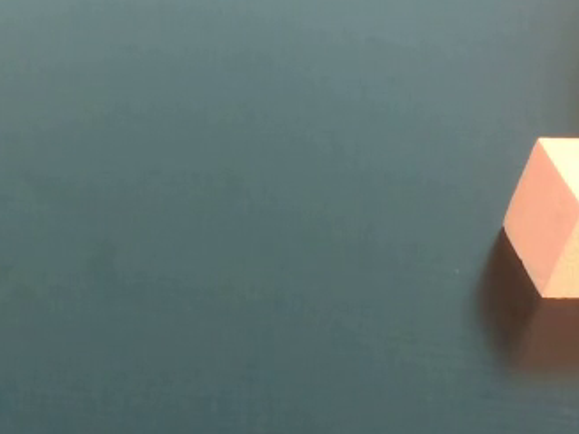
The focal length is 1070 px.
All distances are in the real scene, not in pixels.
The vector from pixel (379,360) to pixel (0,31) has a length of 21cm.
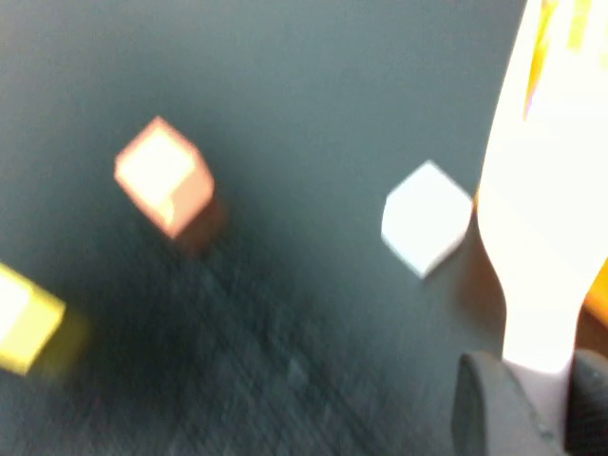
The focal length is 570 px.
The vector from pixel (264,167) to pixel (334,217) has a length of 6cm.
